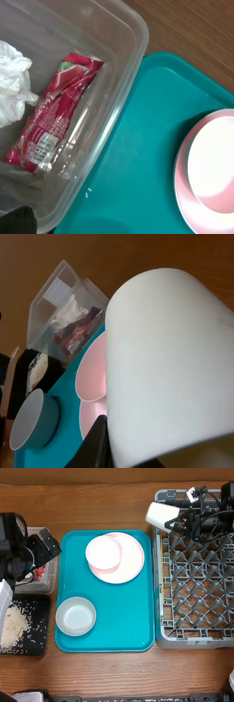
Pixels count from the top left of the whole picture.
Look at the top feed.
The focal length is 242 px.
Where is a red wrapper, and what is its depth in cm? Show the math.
Pixel: (51, 111)
Edges: (24, 168), (83, 55)
Size in the image = sqrt((83 - 24)**2 + (168 - 55)**2) = 127 px
Actual size ~ 13.3 cm
Distance = focal length * actual size / size in the image = 242 * 13.3 / 127 = 25.3 cm
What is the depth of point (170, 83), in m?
0.322
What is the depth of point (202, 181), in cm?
33.4
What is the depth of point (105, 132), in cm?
18.5
